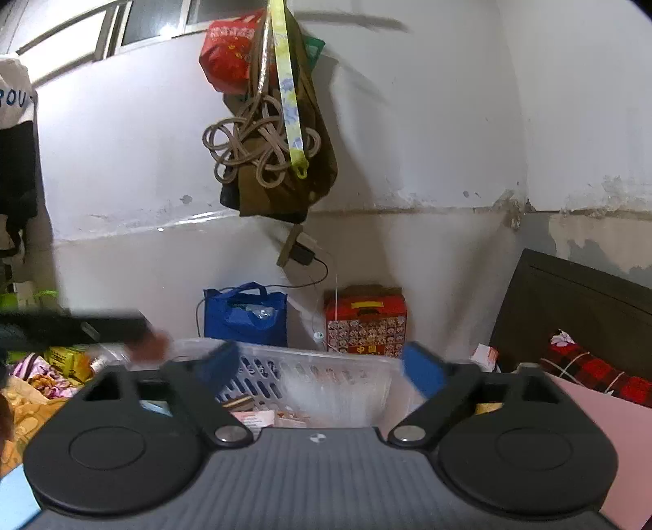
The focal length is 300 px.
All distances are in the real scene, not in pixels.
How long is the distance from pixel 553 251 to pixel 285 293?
94.0cm

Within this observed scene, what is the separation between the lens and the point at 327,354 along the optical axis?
30.1 centimetres

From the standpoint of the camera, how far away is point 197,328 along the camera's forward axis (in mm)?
954

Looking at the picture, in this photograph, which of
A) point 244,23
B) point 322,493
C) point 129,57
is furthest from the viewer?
point 129,57

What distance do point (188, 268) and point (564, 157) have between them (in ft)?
4.29

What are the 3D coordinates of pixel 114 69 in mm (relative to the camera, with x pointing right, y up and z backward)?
(-766, 748, -719)

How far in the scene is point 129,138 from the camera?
2.607 feet

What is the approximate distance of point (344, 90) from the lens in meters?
0.84

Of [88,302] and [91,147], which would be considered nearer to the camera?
[91,147]

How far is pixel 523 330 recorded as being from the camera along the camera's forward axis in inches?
34.12

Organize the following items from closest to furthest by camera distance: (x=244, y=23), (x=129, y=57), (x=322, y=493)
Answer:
(x=322, y=493), (x=244, y=23), (x=129, y=57)

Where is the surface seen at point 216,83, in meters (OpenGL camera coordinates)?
(-0.293, 0.518, -0.677)

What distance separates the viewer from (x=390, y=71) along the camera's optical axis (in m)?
0.83

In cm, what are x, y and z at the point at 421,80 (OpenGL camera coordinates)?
(33.3, 65.6, -84.4)

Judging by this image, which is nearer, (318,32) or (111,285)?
(318,32)

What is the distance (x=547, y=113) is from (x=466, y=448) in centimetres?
119.8

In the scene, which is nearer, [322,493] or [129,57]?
[322,493]

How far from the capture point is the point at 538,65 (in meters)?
0.69

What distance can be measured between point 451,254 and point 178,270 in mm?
917

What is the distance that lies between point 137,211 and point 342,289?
730mm

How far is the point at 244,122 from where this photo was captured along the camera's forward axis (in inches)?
25.07

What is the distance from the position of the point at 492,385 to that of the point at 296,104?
648 mm

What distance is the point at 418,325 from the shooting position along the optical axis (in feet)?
3.38
